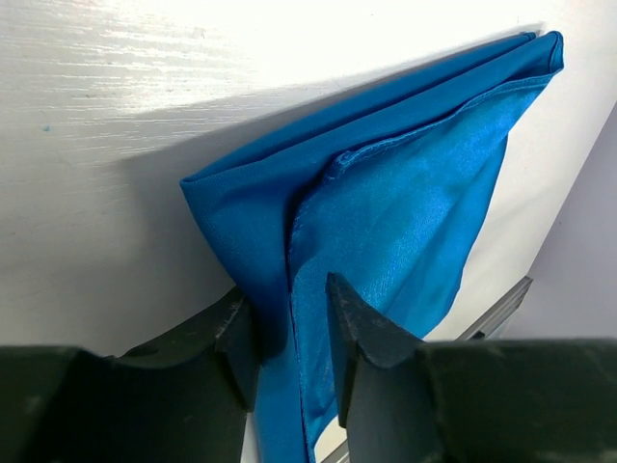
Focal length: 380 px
the point at (x=306, y=125) depth (from camera): 0.12 m
the point at (x=51, y=259)–the point at (x=306, y=125) distance: 0.08 m
the point at (x=30, y=427) vs the point at (x=15, y=106) closest: the point at (x=30, y=427)
the point at (x=372, y=150) distance to camera: 0.14 m
range to the point at (x=235, y=41): 0.10 m
sensor-to-point at (x=51, y=259) distance: 0.09 m
distance from the point at (x=372, y=150) to the point at (x=15, y=106): 0.11 m
